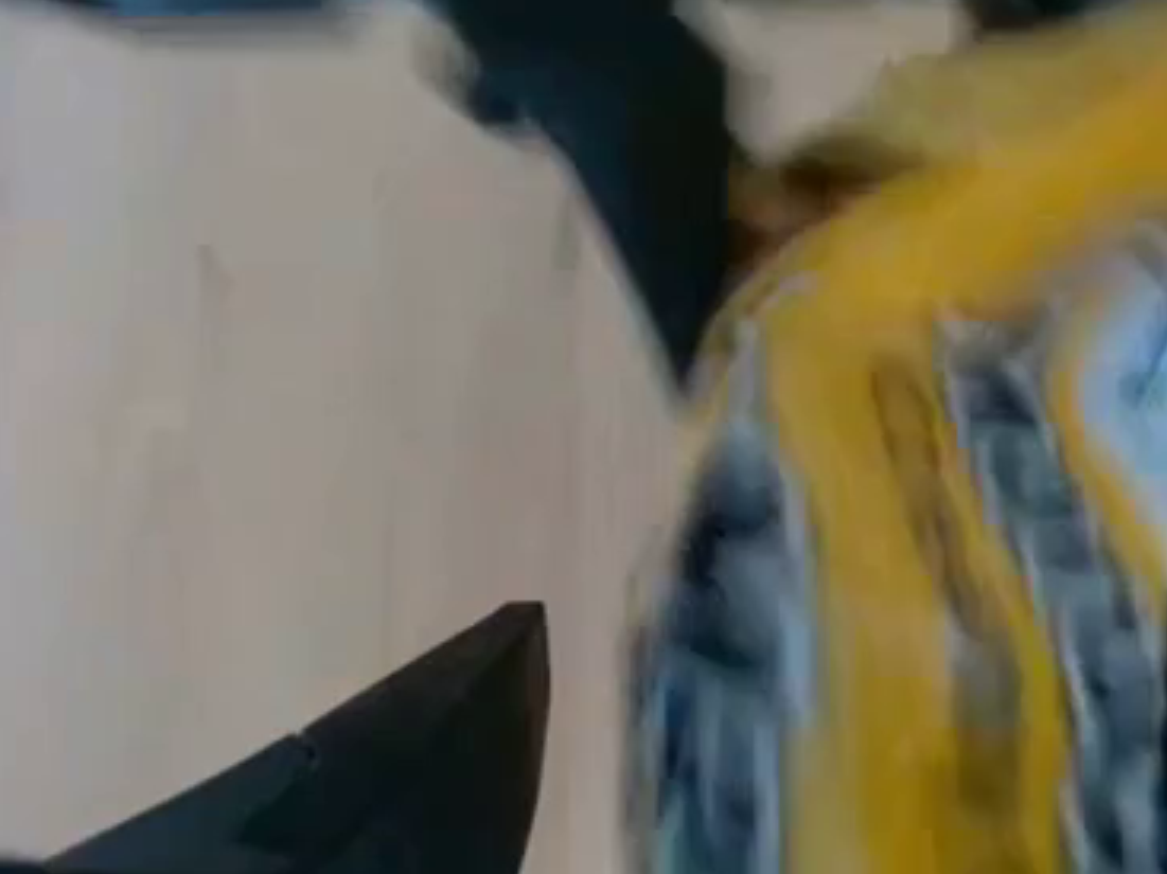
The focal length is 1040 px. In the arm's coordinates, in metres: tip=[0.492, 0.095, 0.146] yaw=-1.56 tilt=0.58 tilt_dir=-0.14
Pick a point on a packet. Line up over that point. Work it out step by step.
Packet: at (949, 614)
Spot straight below the gripper: (718, 692)
Offset right in the picture ≈ 0.004 m
Offset up in the picture ≈ 0.002 m
Picture right, in the arm's axes = (cos(yaw), sin(yaw)) = (cos(-1.56), sin(-1.56)) = (0.011, -1.000)
Picture up, in the arm's axes = (-sin(yaw), cos(yaw)) = (1.000, 0.011)
Move = offset right × picture right + offset up × picture up = 0.004 × (0.011, -1.000) + 0.002 × (1.000, 0.011) = (0.002, -0.004) m
Target = tip + move = (0.492, 0.095) + (0.002, -0.004) = (0.494, 0.091) m
Length of the move = √(0.002² + (-0.004)²) = 0.004 m
Lined up to begin with (within 0.02 m)? 0.004 < 0.02, so yes
